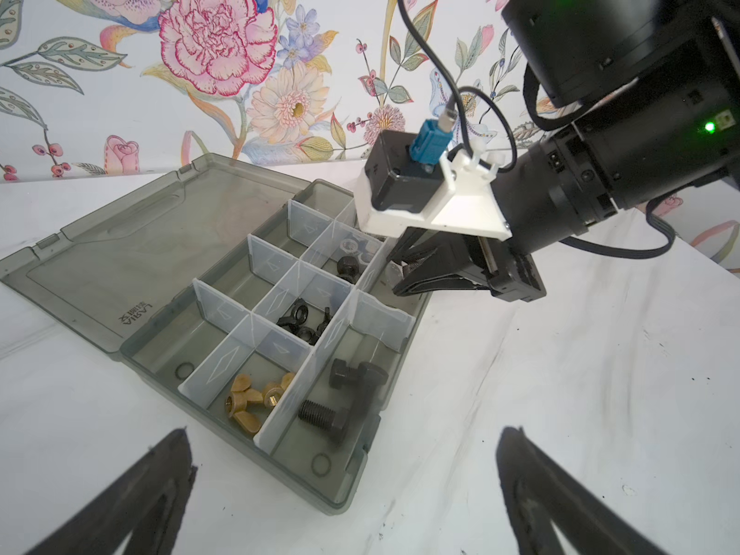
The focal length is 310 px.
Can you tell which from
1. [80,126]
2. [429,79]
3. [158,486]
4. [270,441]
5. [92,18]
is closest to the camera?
[158,486]

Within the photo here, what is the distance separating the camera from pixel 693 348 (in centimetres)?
40.8

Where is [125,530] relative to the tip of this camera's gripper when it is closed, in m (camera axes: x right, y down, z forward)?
(-0.045, 0.003, -0.030)

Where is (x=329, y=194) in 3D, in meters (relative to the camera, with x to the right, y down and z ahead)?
(-0.058, -0.107, 0.423)

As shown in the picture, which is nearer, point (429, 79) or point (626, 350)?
point (626, 350)

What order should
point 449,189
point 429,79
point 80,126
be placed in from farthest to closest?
1. point 429,79
2. point 80,126
3. point 449,189

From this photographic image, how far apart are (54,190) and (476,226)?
529 mm

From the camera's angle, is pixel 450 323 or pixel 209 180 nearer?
pixel 450 323

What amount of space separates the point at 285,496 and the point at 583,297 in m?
0.417

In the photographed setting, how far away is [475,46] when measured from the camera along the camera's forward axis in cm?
58.5

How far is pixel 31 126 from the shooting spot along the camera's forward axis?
0.378 m

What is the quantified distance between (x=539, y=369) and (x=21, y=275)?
53.6cm

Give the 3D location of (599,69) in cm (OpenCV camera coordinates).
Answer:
(10.7, -9.2, 15.3)

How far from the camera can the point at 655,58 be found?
148 millimetres

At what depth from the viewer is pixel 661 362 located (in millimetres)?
383

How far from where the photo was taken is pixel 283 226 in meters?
0.377

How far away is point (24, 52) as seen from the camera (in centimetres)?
33.4

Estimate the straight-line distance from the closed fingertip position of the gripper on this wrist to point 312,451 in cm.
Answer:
17.8

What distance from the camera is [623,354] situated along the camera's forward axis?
38.0 cm

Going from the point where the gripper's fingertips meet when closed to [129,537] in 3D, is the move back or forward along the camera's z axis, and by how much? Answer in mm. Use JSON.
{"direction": "back", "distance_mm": 26}

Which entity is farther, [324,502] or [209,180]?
[209,180]

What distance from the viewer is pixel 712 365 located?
396 millimetres

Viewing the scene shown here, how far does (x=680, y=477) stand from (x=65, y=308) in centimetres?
56.8

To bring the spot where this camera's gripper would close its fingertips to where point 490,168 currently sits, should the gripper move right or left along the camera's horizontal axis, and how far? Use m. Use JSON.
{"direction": "right", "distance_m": 0.074}

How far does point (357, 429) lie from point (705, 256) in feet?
2.097

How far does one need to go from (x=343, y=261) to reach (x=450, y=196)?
21.4 cm

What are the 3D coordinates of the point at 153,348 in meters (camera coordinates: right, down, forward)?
(-0.184, 0.056, 0.251)
